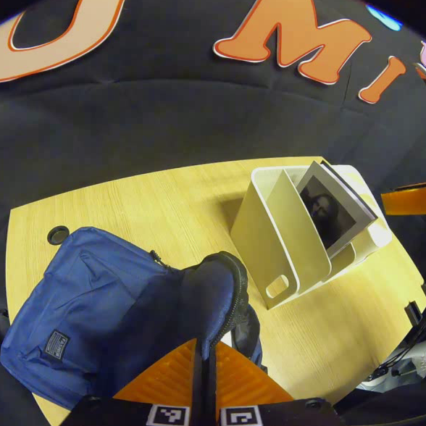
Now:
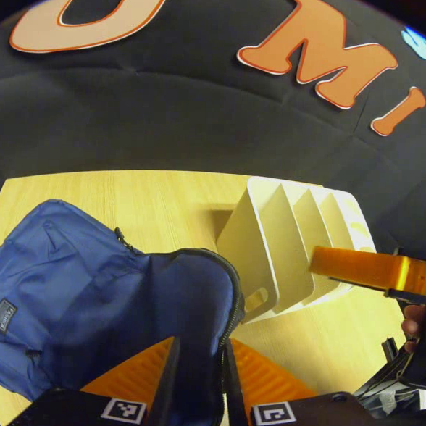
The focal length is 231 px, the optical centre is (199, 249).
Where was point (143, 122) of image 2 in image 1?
[133, 129]
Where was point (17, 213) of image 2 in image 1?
[32, 240]
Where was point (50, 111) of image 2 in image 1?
[37, 137]
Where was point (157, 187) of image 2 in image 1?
[162, 188]
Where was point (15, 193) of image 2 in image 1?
[24, 220]
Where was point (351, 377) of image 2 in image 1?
[380, 346]
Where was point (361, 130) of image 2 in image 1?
[349, 101]
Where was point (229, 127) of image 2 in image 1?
[219, 119]
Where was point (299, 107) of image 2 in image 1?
[286, 89]
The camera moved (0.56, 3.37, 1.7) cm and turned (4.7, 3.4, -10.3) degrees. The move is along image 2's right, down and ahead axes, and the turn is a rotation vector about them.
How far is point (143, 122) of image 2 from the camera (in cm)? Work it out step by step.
In image 1: (133, 129)
Lens distortion: too large to triangulate
Depth ≈ 43.5 cm
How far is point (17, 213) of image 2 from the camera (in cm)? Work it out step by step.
In image 1: (32, 240)
Lens distortion: too large to triangulate
Depth ≈ 42.0 cm
